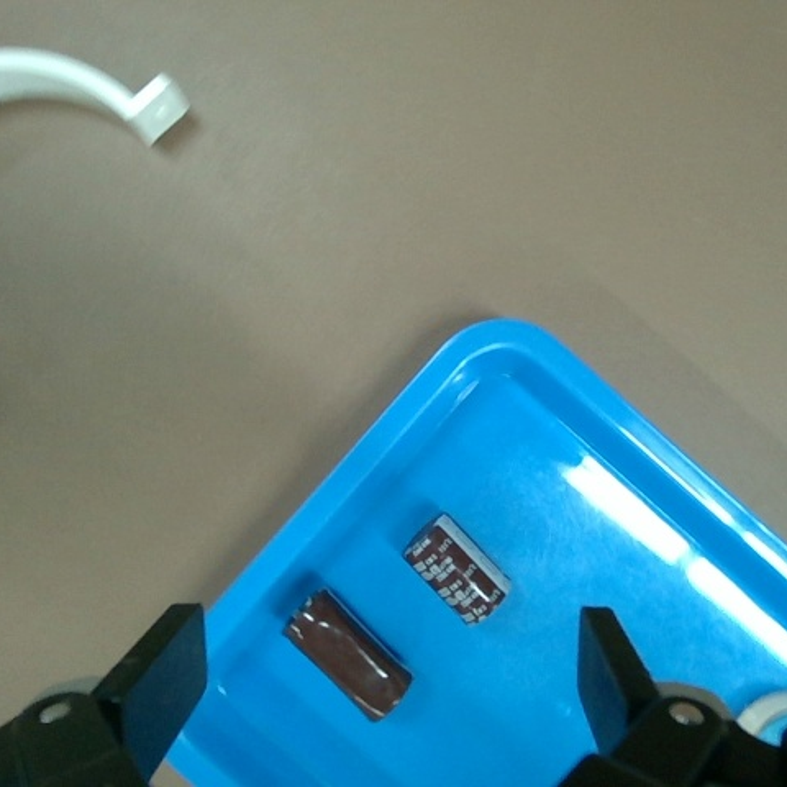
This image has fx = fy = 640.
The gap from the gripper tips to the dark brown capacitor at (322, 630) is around 5.3 in.
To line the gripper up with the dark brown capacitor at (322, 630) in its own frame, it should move 1.5 in left and 2.1 in down.
